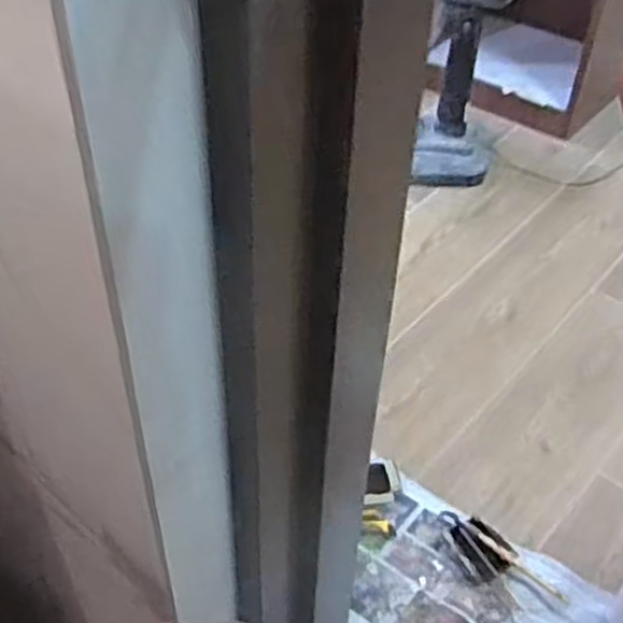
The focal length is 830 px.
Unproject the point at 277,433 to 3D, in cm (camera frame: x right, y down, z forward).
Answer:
(-2.0, 7.1, 47.5)

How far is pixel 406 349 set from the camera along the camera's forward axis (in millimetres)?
1524

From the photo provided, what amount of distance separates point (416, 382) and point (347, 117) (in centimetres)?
117.3

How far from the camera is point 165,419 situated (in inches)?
15.19

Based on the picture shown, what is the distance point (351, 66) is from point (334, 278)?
4.01 inches

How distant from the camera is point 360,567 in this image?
3.896 ft

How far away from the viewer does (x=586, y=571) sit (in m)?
1.219

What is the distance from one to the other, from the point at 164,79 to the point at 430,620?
1.008 metres

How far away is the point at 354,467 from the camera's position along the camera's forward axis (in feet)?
1.739

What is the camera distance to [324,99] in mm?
332

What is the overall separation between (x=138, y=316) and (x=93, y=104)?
9.7 centimetres

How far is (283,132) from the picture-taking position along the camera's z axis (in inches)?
14.38

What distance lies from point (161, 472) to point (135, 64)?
0.691ft

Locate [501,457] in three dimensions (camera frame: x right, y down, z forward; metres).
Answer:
(0.305, 0.237, 1.333)

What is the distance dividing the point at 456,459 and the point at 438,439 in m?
0.048

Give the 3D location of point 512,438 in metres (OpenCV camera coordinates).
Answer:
(0.322, 0.206, 1.335)

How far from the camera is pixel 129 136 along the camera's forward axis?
28.8 centimetres

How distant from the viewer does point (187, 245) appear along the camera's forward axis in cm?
33.9
